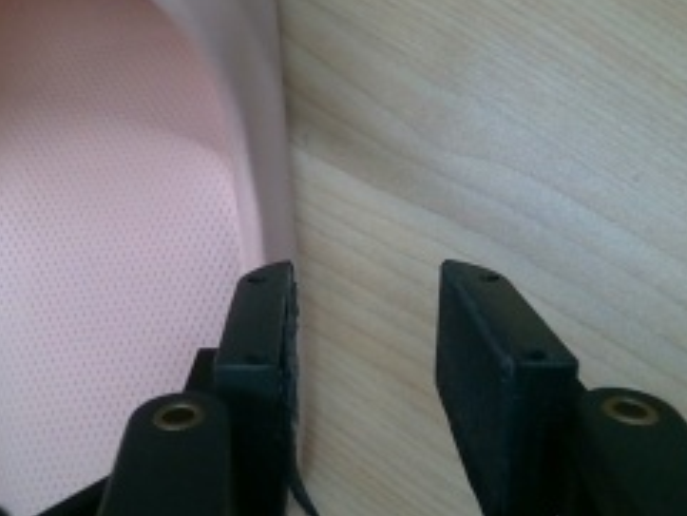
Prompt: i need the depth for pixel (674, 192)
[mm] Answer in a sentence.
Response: The range from the camera to pixel (674, 192) is 184 mm.

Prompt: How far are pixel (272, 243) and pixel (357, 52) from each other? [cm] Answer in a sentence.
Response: The straight-line distance between pixel (272, 243) and pixel (357, 52) is 7.2 cm.

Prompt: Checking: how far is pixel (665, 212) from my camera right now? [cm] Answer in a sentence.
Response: Looking through the camera, pixel (665, 212) is about 18.3 cm away.

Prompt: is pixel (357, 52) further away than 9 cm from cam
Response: Yes.

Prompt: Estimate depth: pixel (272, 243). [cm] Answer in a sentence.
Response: Pixel (272, 243) has a depth from the camera of 16.0 cm.

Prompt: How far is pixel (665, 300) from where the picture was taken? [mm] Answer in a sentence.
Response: The distance between the lens and pixel (665, 300) is 179 mm.

